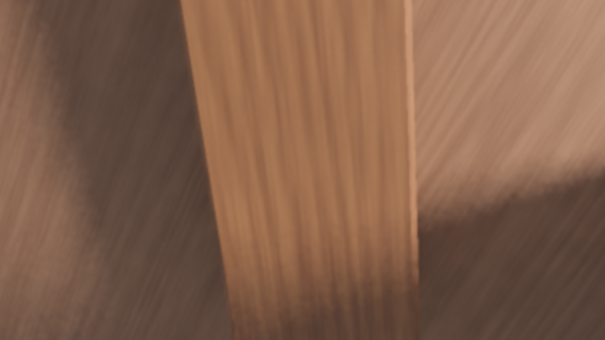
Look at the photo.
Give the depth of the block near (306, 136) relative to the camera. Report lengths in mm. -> I'd say 121 millimeters.
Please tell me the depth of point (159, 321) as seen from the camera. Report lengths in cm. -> Maybe 17.3 centimeters.
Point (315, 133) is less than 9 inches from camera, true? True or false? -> true
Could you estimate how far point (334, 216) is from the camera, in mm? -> About 126 millimeters.
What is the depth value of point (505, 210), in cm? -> Depth: 14.9 centimeters.
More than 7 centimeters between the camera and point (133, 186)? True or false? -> true
